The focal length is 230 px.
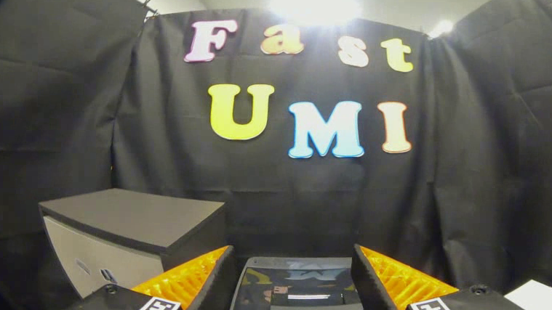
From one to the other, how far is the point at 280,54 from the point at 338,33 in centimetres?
25.8

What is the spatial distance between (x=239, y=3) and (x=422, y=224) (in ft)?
9.317

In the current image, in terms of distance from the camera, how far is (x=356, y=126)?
734mm

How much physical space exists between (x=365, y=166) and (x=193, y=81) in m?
0.670

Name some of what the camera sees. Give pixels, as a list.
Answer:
- pale cabinet (105, 259)
- white sheet (540, 300)

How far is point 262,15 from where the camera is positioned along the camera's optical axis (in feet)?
2.491

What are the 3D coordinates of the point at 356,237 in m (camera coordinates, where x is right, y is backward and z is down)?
(0.266, -0.714, 0.322)

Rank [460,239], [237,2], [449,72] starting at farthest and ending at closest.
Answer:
[237,2]
[449,72]
[460,239]

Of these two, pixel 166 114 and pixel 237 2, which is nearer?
pixel 166 114

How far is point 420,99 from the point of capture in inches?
29.46

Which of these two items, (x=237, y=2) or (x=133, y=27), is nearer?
(x=133, y=27)

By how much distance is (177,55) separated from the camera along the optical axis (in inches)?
28.94

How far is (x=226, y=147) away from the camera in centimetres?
72.7

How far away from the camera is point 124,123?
0.723 m

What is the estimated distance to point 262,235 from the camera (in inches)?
28.09

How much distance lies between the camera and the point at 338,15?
76.9cm

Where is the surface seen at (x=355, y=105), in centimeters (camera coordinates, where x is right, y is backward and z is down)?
(26.4, -74.0, -19.1)

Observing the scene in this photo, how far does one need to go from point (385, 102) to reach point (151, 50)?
924 millimetres
